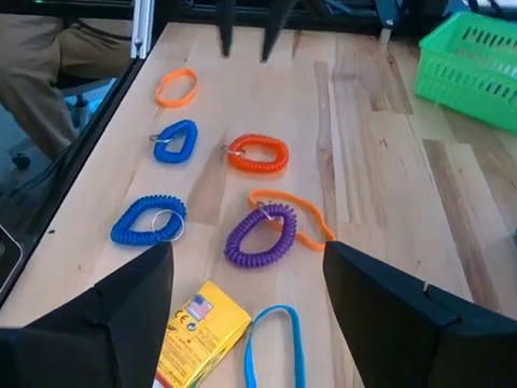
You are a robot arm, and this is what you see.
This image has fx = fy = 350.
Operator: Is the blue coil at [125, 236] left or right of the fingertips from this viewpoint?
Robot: Left
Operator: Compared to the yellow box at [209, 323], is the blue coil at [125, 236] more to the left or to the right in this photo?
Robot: Left
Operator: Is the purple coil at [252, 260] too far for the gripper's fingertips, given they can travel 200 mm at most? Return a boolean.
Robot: False
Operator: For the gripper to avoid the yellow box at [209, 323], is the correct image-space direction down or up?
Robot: Up
